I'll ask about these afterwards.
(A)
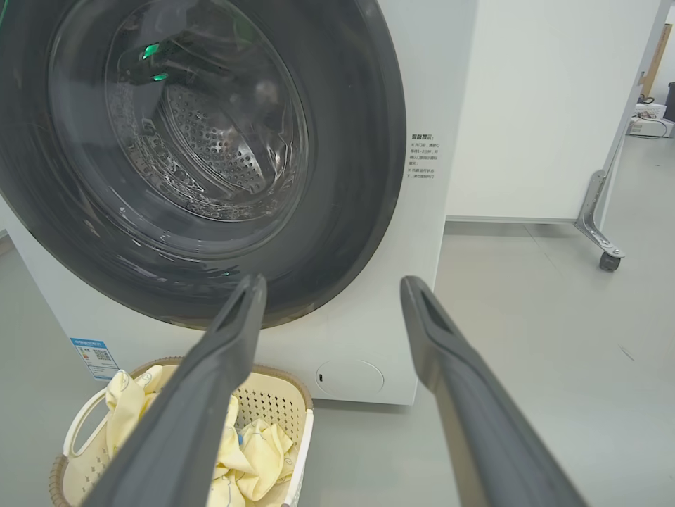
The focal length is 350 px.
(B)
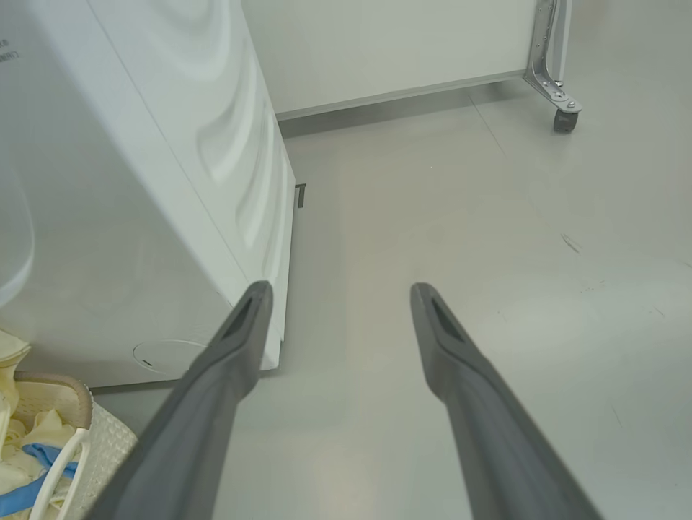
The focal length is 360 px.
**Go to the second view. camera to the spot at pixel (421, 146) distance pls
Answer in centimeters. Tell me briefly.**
Estimated at 74.0 cm.

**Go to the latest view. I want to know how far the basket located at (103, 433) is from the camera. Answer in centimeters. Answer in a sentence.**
That's 32.5 cm.

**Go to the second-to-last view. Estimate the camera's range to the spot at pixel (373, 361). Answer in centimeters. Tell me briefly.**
Close to 47.9 cm.

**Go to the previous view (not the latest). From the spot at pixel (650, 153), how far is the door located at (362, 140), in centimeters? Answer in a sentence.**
I'd say 221.5 cm.

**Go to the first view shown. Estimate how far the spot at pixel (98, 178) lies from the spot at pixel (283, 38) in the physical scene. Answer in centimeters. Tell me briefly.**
Approximately 26.3 cm.

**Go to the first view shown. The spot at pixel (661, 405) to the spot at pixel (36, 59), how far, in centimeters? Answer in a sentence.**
It's about 92.8 cm.

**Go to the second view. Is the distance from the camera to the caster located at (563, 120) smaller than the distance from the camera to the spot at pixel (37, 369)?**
No.

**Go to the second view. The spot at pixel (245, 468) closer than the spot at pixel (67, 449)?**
No.

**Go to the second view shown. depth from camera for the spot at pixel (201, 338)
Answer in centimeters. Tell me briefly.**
Depth: 35.9 cm.

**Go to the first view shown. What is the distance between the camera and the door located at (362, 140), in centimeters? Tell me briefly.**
Estimated at 28.9 cm.

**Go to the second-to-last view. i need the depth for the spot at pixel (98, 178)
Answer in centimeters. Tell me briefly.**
Somewhere near 36.9 cm.

